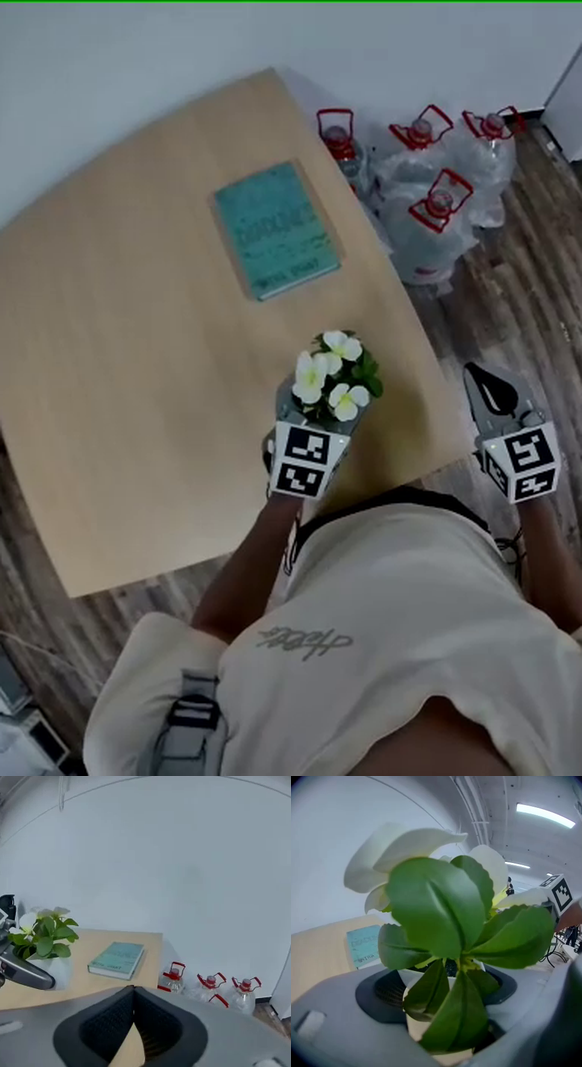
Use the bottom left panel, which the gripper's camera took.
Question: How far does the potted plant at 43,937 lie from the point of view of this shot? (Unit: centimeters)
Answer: 15.2 centimeters.

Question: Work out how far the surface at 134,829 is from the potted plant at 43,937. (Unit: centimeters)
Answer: 100.8 centimeters.

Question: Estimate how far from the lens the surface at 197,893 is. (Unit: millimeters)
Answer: 858 millimeters.

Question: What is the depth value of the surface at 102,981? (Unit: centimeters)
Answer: 38.2 centimeters.

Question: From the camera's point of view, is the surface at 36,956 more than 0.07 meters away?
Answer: Yes.

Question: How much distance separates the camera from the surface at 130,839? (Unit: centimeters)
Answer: 86.4 centimeters.

